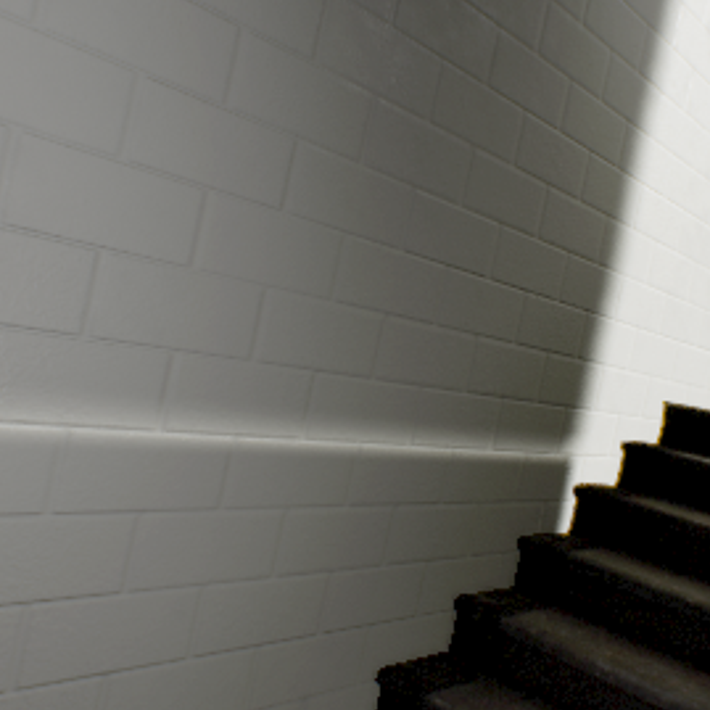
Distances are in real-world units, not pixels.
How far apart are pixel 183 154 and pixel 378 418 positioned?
87 cm

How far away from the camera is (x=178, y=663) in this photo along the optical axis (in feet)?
6.13

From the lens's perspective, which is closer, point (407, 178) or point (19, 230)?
point (19, 230)

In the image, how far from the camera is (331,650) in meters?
2.22

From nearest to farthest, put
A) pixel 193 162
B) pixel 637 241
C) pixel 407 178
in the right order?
pixel 193 162 → pixel 407 178 → pixel 637 241

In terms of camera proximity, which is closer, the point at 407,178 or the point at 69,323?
the point at 69,323

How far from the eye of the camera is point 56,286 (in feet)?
4.97

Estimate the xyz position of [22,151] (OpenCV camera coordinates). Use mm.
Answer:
(-557, -343, 1430)

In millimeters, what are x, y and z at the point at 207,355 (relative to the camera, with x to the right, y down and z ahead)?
(-306, -2, 1774)

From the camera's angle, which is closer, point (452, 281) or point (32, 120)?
point (32, 120)

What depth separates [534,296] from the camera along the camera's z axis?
262 cm

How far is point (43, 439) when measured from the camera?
5.09ft

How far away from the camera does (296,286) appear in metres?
1.91

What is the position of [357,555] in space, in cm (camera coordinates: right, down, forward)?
(1, 52, 223)

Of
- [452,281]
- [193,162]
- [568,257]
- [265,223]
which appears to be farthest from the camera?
[568,257]

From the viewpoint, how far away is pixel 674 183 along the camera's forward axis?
3174 mm

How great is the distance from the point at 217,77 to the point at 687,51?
2.14m

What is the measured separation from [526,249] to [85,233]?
143cm

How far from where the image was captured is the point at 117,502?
5.53ft

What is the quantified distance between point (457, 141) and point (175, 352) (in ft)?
3.25

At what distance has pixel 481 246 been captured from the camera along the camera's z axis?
238 cm

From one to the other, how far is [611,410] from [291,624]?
1575 mm

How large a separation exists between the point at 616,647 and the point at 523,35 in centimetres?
176
